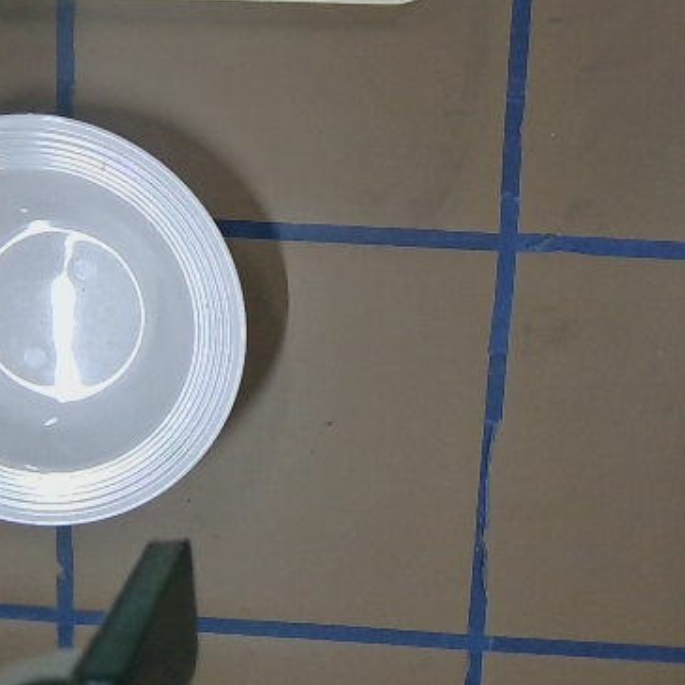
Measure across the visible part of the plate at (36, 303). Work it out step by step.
Real span: about 22.4 cm
Edge pixels: (38, 115), (38, 524)
Span in the image = 524 - 115 = 409 px
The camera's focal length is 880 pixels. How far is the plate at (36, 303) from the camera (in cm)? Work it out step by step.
Distance = focal length * real span / span in the image = 880 * 22.4 / 409 = 48.2 cm
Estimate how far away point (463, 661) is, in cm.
52.0
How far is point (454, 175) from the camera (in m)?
0.476
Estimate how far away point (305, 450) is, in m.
0.503
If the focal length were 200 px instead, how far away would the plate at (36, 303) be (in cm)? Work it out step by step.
Distance = focal length * real span / span in the image = 200 * 22.4 / 409 = 11.0 cm
